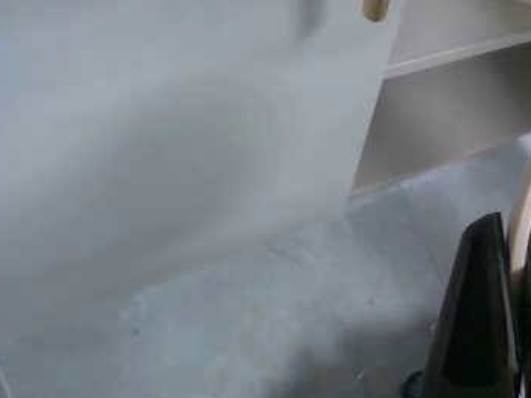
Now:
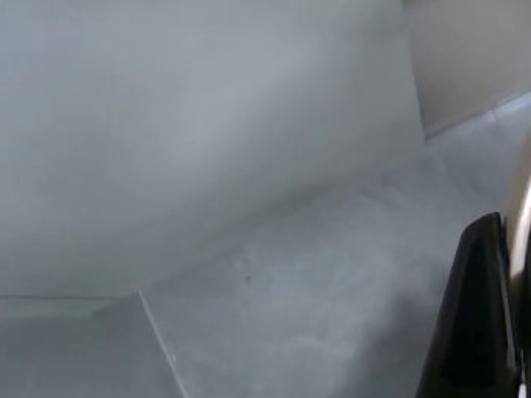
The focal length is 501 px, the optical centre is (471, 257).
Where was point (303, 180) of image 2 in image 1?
[232, 233]
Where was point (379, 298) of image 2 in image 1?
[281, 354]
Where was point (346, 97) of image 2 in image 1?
[305, 163]
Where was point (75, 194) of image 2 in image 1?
[30, 230]
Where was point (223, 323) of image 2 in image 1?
[99, 380]
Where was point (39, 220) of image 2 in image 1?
out of view
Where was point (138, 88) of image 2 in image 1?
[152, 139]
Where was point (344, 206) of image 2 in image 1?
[249, 261]
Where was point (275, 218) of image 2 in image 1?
[188, 269]
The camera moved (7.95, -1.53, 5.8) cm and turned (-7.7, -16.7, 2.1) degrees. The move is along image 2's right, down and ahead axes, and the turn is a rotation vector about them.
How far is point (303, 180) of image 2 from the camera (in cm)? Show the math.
Same point in image 1: (232, 233)
Lens distortion: small
Without the rotation = (232, 233) rotated by (7.7, 16.7, -2.1) degrees = (390, 175)
Disparity in x = 390 - 303 = 87 px
Pixels from centre = 390 - 471 = -81 px
Depth = (focal length * move right - pixels from centre * move ahead) / disparity = (501 * 7.95 - (-81) * 5.8) / 87 = (3982.95 - (-469.8)) / 87 = 4452.75 / 87 = 51.2 cm
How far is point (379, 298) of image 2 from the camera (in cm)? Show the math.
Same point in image 1: (281, 354)
Lens distortion: small
Without the rotation = (281, 354) rotated by (7.7, 16.7, -2.1) degrees = (439, 285)
Disparity in x = 439 - 379 = 60 px
Pixels from centre = 439 - 471 = -32 px
Depth = (focal length * move right - pixels from centre * move ahead) / disparity = (501 * 7.95 - (-32) * 5.8) / 60 = (3982.95 - (-185.6)) / 60 = 4168.55 / 60 = 69.5 cm
